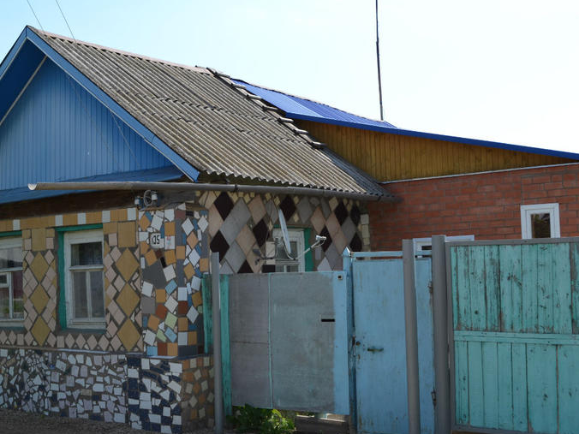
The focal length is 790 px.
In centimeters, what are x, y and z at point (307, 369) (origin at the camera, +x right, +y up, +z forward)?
(19, -161, 839)

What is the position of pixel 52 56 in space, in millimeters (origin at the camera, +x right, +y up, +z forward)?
(-3117, 2109, 10328)

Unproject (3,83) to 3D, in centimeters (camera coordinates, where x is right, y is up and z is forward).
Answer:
(-401, 188, 1098)

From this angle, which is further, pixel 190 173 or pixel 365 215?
pixel 365 215

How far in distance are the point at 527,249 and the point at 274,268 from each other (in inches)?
152

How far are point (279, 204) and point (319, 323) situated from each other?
229 centimetres

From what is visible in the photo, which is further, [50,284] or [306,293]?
[50,284]

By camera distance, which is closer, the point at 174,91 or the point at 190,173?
the point at 190,173

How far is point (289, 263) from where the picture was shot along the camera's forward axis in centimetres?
1055

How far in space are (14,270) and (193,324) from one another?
362 cm

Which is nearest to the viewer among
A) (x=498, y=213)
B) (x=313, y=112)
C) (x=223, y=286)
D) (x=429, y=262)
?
(x=429, y=262)

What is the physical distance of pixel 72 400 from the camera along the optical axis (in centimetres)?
997

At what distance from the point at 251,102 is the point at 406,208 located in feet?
12.0

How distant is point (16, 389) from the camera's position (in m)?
10.7

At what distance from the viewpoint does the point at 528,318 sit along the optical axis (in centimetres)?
712

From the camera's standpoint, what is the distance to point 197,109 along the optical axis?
37.9 feet

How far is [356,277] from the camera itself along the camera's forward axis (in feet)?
26.5

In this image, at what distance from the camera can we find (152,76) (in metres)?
12.2

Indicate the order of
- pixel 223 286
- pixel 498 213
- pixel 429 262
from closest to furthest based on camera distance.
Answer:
pixel 429 262 → pixel 223 286 → pixel 498 213

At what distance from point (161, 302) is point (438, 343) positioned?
3.28 meters

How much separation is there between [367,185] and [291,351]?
3.81m

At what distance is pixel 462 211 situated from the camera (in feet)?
37.4

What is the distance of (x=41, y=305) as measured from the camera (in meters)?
10.6
